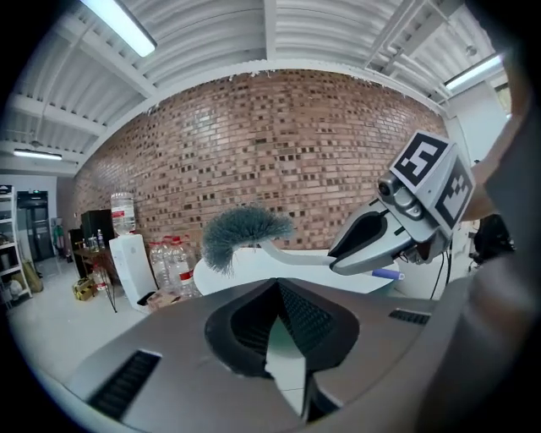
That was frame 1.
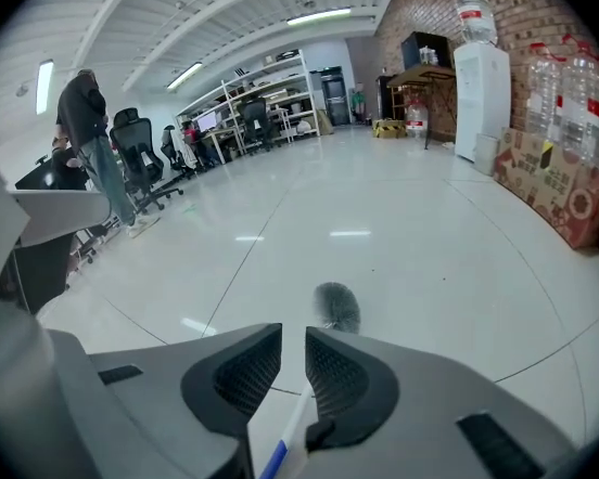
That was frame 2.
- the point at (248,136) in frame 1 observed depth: 1020 mm
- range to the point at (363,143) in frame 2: 1722 mm
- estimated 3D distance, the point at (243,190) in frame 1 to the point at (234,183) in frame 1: 95 mm
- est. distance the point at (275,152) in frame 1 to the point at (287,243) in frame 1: 787 mm
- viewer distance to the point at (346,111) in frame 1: 981 mm
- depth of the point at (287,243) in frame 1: 1098 mm
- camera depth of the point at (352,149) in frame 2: 1529 mm
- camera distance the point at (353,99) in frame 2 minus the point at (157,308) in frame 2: 4525 mm
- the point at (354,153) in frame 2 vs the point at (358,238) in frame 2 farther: the point at (354,153) in frame 2
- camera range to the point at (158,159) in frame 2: 1367 mm
